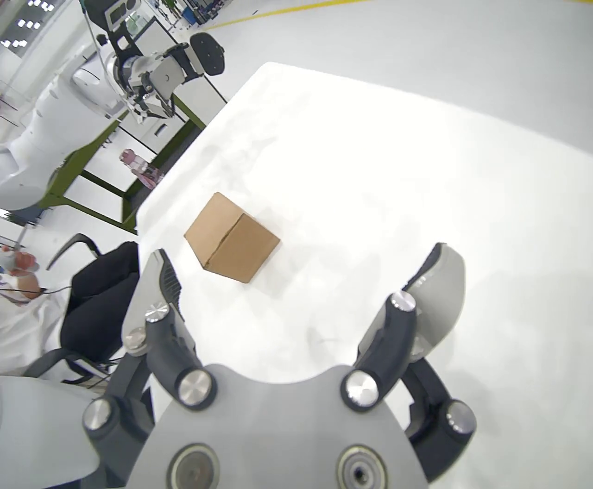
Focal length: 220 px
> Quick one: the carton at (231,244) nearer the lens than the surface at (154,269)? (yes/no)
No.
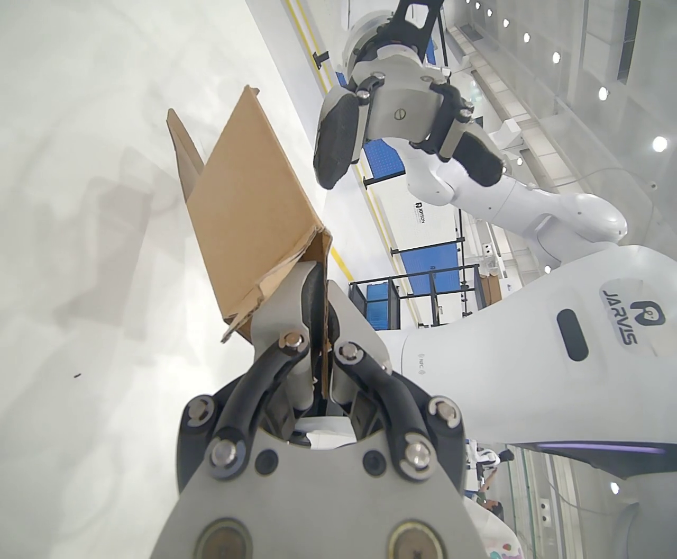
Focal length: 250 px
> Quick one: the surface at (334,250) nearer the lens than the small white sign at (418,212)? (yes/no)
Yes.
